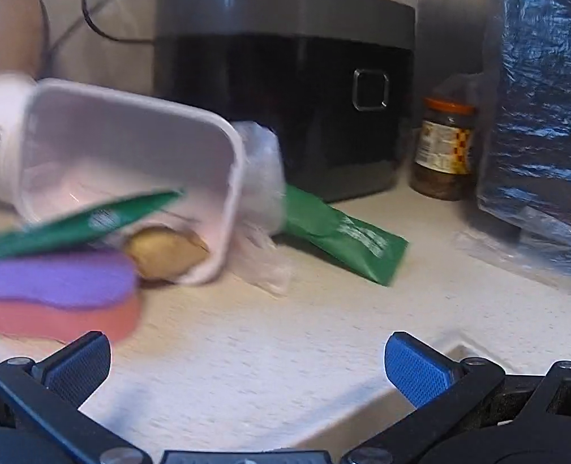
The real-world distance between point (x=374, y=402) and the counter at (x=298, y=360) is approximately 4.8 cm.
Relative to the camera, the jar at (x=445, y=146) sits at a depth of 45.7 cm.
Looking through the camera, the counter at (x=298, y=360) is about 22.2 cm away.
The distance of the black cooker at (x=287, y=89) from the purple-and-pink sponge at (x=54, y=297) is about 26.5 cm.
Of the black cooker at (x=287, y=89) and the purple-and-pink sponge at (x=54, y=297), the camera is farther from the black cooker.
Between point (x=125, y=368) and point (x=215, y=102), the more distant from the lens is point (x=215, y=102).
